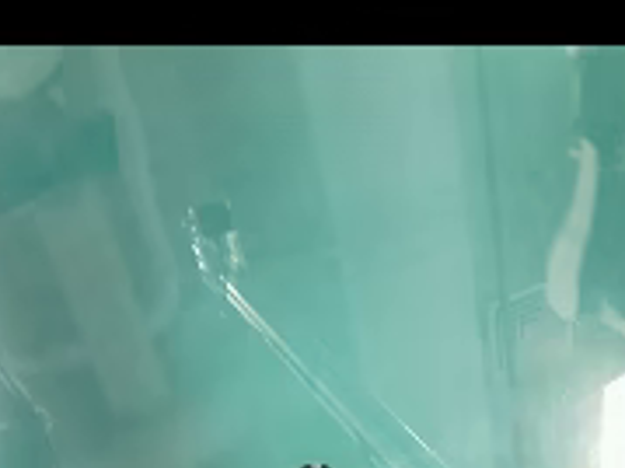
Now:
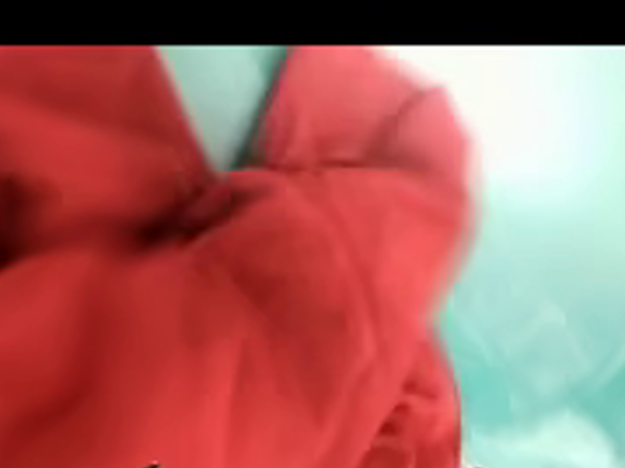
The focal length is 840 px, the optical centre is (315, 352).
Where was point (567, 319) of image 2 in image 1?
out of view
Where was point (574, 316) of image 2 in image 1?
out of view
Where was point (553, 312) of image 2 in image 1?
out of view
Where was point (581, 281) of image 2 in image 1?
out of view
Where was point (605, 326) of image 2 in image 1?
out of view
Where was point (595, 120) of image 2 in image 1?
out of view
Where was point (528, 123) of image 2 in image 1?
out of view
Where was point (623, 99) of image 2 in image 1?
out of view
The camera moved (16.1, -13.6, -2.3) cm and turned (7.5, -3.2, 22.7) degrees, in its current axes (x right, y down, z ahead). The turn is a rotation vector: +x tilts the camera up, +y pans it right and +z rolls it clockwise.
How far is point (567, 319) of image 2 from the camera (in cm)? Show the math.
In image 1: out of view, so can't triangulate
Estimated depth ~ 40.5 cm
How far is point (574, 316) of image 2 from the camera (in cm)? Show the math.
In image 1: out of view, so can't triangulate
Estimated depth ~ 40.7 cm
